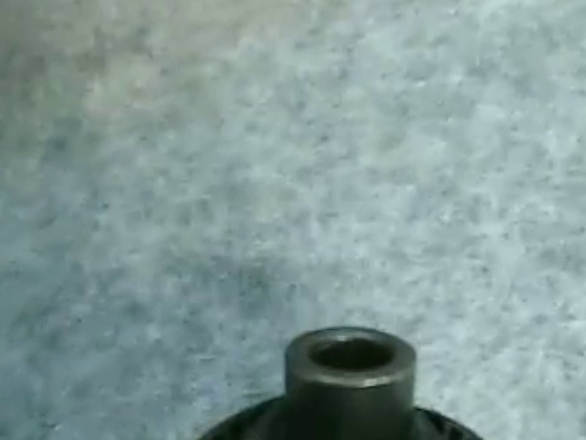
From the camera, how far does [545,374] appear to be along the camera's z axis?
148 millimetres

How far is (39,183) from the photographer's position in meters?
0.170

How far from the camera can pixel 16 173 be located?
0.560ft

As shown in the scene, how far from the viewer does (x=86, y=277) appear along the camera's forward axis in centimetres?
16.5

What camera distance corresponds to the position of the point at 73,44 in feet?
0.566

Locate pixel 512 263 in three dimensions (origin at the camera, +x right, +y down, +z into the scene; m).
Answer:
(0.043, 0.008, 0.152)

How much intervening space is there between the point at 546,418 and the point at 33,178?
11.4 centimetres

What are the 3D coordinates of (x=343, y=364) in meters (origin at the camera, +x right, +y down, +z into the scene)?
(0.007, 0.020, 0.110)

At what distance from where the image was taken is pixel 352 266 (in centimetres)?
15.7

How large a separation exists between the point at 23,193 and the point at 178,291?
38 mm

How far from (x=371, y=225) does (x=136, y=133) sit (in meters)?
0.052

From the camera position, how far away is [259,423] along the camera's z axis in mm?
109

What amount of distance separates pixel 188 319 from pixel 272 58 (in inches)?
2.20

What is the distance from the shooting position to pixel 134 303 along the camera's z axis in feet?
0.534

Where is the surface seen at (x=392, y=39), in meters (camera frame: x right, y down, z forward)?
(0.020, -0.037, 0.162)

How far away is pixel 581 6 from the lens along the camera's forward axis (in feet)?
0.513

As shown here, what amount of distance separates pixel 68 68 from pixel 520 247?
0.100 metres

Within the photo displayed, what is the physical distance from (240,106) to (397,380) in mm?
83
